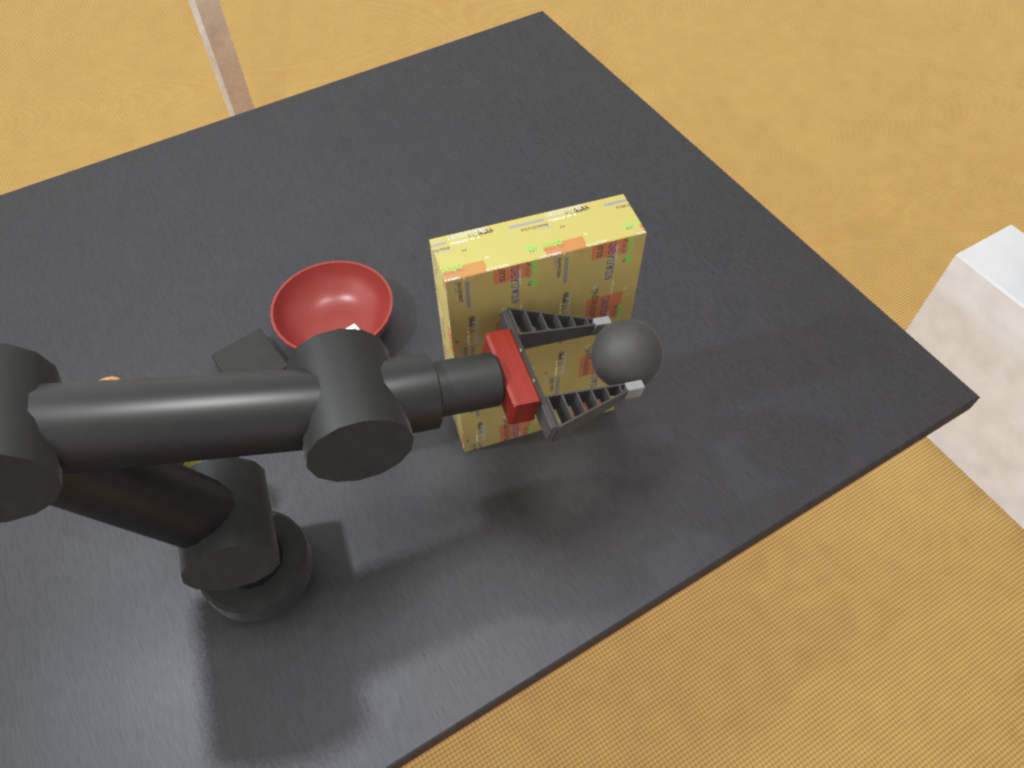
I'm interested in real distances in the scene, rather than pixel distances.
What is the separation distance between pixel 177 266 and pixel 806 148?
7.098 feet

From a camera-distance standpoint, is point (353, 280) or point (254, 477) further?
point (353, 280)

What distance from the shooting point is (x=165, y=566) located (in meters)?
0.831

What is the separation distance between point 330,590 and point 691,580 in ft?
1.253

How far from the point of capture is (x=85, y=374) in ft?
3.201

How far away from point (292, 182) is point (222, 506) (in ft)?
2.117

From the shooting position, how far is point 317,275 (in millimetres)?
1019

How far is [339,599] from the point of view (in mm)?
810

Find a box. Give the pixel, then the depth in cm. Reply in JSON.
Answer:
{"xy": [541, 278], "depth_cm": 70.2}

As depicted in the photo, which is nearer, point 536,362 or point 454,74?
point 536,362

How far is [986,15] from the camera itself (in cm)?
301.3

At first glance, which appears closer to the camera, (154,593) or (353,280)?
(154,593)

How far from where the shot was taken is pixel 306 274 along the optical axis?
3.316 ft

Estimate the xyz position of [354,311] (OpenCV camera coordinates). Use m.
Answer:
(-0.208, -0.096, 1.025)

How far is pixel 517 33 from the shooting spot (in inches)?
54.99

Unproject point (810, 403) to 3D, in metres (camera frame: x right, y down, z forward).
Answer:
(0.362, 0.024, 0.943)

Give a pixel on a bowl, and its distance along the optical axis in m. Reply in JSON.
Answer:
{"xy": [331, 301], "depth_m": 1.031}

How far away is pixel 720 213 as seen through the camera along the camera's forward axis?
3.711ft

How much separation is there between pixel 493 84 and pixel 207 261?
0.564 m
